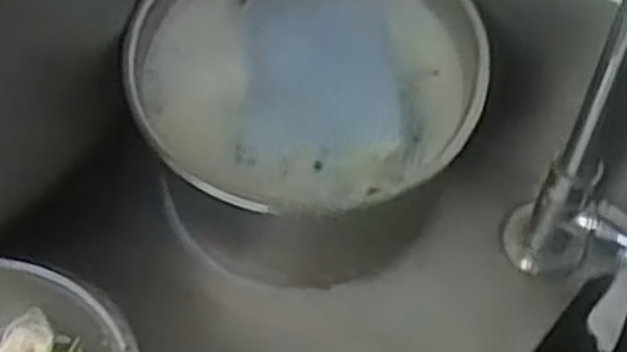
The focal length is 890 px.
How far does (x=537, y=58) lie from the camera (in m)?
0.492

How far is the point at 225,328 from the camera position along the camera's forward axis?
475 mm

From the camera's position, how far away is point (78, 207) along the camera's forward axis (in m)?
0.471

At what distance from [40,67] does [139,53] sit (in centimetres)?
6.4

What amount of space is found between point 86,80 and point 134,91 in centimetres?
2.5

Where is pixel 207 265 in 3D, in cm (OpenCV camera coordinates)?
(-5.7, 4.8, 48.4)

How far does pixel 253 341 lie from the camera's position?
47.2cm

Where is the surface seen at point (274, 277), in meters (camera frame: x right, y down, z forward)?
(-0.021, 0.055, 0.482)

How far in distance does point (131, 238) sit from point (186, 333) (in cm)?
5.9

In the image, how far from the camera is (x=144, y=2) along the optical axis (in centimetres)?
45.0

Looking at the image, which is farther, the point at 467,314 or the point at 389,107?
the point at 467,314

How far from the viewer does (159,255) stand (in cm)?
48.5

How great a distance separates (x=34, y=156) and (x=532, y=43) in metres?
0.271

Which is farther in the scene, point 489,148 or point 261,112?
point 489,148

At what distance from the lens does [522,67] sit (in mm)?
493

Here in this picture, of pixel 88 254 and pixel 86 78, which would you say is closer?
pixel 86 78

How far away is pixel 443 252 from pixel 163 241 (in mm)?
156

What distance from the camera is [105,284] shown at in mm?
480

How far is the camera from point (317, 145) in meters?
0.432

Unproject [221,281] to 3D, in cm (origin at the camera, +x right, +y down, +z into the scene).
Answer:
(-4.9, 5.7, 48.2)
